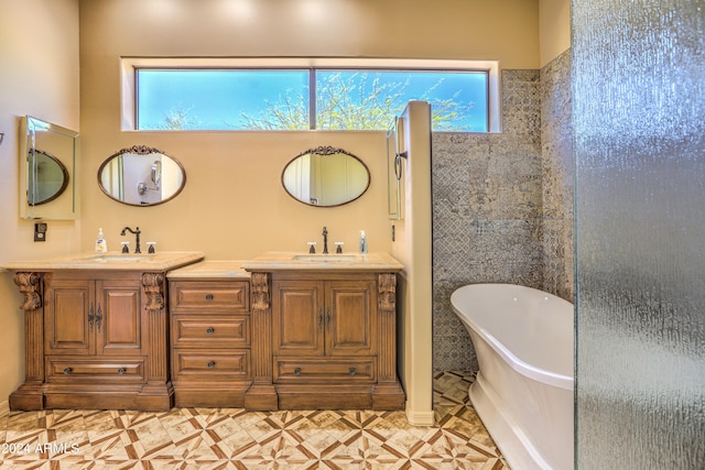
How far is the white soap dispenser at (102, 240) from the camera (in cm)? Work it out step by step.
Edge pixels: (101, 228), (101, 253)
Actual span ≈ 20.5 cm
Span in the image = 253 - 228 = 25 px
Focal length ≈ 320 px
Distance from the camera = focal length * actual span / span in the image = 320 * 20.5 / 25 = 262.4 cm
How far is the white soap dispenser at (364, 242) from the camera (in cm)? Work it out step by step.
Edge pixels: (363, 230), (363, 254)
Actual span ≈ 20.2 cm
Span in the image = 254 - 230 = 24 px
Distance from the camera = focal length * actual span / span in the image = 320 * 20.2 / 24 = 269.3 cm
